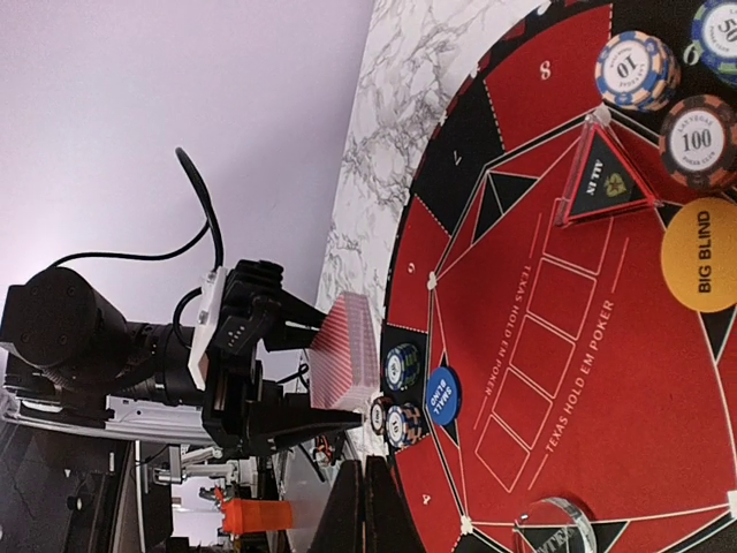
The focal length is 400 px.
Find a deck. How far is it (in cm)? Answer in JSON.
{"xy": [346, 350], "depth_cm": 22.5}
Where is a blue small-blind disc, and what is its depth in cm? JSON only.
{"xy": [441, 395], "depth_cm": 30.7}
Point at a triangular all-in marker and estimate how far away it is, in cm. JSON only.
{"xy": [605, 179], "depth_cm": 17.7}
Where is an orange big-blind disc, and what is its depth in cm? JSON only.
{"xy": [703, 256], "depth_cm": 12.4}
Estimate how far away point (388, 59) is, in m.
0.509
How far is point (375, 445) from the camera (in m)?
0.429
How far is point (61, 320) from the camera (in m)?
0.168
